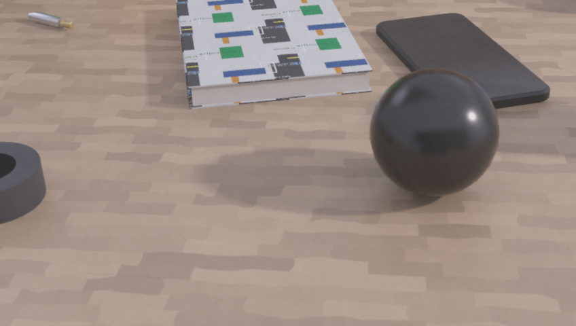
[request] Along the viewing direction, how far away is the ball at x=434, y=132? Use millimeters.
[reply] 423
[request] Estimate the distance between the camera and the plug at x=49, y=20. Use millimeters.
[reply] 688
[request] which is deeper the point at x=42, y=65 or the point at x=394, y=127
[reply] point at x=42, y=65
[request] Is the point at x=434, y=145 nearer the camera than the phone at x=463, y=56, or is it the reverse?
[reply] point at x=434, y=145
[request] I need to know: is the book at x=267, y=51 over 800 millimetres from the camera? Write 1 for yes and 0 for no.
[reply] 0
